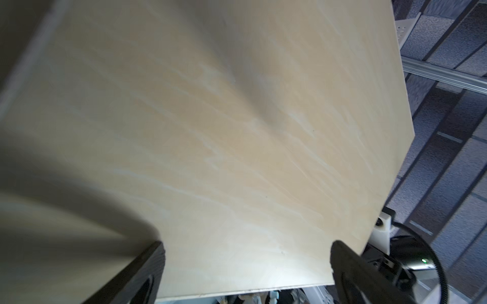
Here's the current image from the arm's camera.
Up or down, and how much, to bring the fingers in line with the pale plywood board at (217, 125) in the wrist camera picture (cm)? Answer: up 5.6
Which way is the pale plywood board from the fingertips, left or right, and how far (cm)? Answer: left 1.7
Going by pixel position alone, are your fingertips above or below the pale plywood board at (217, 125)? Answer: below
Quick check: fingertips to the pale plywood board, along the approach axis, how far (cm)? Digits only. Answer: 3.3
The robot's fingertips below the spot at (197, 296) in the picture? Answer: no
